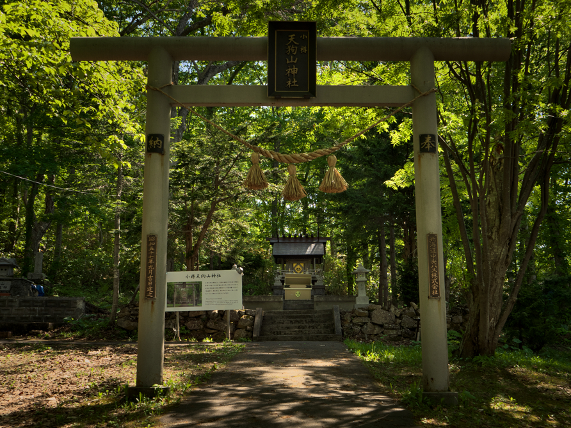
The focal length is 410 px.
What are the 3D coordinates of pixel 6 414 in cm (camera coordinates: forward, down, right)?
(406, 193, -267)

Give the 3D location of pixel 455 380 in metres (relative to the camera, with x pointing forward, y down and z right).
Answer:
(5.45, 2.24, 2.28)

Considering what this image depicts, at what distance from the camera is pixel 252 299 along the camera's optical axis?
15.0 m

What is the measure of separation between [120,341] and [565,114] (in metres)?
11.0

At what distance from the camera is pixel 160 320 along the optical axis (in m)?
4.57

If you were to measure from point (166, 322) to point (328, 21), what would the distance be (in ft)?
30.5

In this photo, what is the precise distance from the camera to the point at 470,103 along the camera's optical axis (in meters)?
7.78

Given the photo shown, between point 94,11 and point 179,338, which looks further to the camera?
point 179,338

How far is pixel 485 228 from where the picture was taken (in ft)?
21.7

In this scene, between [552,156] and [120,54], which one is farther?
[552,156]

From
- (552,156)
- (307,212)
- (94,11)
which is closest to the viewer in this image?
(552,156)

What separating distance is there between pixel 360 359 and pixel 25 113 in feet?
60.7

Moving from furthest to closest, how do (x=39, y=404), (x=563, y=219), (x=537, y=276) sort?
1. (x=537, y=276)
2. (x=563, y=219)
3. (x=39, y=404)

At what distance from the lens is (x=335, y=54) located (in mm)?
4976

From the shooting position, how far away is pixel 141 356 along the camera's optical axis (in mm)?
4480

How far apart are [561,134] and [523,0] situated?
207 cm

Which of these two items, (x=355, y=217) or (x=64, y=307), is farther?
(x=355, y=217)

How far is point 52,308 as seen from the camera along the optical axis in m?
13.3

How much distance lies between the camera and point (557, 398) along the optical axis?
489 centimetres

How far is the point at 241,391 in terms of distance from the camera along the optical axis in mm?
4788

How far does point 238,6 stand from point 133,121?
336 cm

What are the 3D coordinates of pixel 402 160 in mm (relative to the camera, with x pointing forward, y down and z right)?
(15432, -2001, 4408)

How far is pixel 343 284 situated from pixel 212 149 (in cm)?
1496
